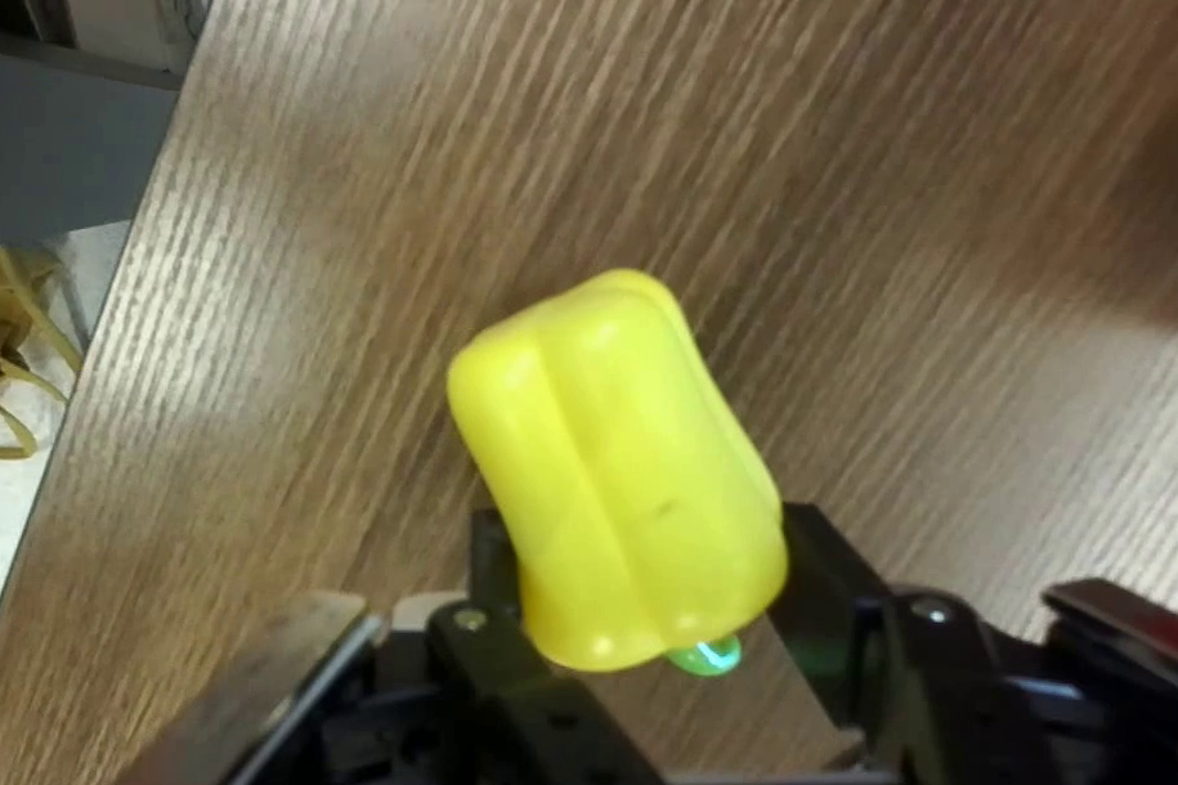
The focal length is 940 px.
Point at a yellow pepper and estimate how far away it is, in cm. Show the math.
Location: (618, 461)
Opposite edges: (560, 295), (683, 651)
Span in the image = sqrt((683 - 560)^2 + (651 - 295)^2) = 377 px
Actual span: about 6.4 cm
Distance from the camera = focal length * actual span / span in the image = 940 * 6.4 / 377 = 16.0 cm
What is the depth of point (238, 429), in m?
0.21
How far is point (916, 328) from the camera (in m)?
0.20
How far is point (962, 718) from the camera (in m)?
0.10
